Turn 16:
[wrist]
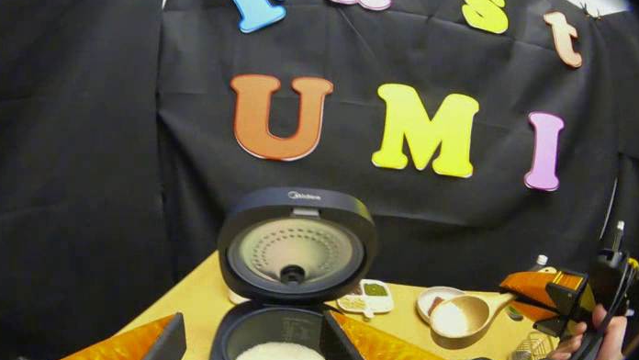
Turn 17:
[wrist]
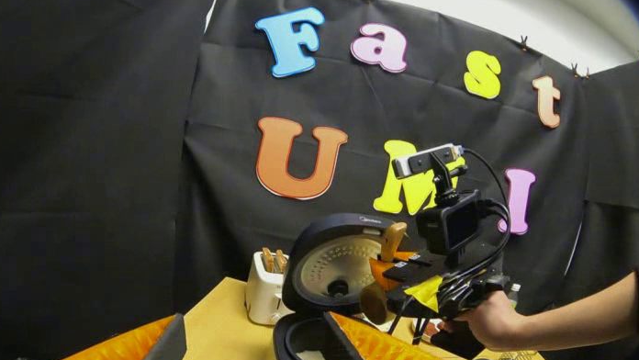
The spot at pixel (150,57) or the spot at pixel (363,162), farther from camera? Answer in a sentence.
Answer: The spot at pixel (363,162) is deeper.
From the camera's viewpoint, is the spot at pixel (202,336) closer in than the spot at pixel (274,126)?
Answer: Yep
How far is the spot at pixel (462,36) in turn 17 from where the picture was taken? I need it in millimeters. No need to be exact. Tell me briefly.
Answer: About 1008 millimeters.
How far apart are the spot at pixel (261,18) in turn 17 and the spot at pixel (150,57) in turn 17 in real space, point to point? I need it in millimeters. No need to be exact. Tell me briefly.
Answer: approx 497 millimeters
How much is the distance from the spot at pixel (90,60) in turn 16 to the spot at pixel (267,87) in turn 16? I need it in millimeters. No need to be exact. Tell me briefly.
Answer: 553 millimeters or so.
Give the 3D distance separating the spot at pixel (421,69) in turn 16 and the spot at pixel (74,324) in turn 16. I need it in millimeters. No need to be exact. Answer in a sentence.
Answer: The distance is about 1442 millimeters.
